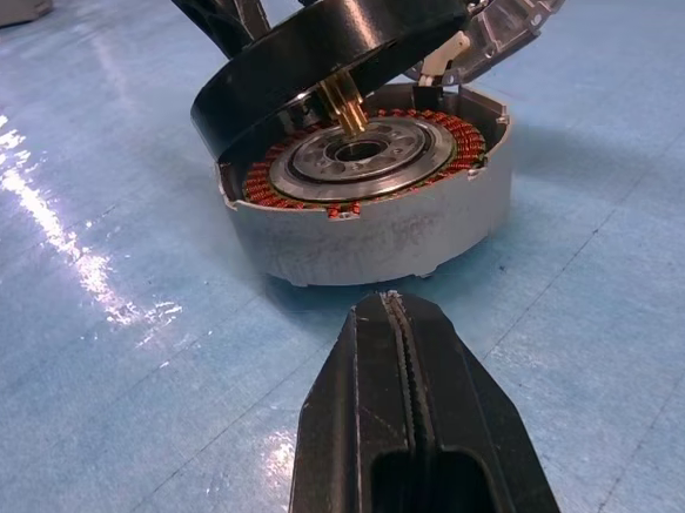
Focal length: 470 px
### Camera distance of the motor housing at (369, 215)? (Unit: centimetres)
around 12.4 cm

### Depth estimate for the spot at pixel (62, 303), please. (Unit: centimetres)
around 17.0 cm

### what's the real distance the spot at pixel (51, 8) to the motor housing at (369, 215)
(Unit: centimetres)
around 68.9 cm

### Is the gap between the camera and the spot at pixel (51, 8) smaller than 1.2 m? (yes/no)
yes

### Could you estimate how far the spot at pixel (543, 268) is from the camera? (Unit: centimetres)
around 14.5 cm

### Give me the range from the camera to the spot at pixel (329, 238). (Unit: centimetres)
around 12.8 cm

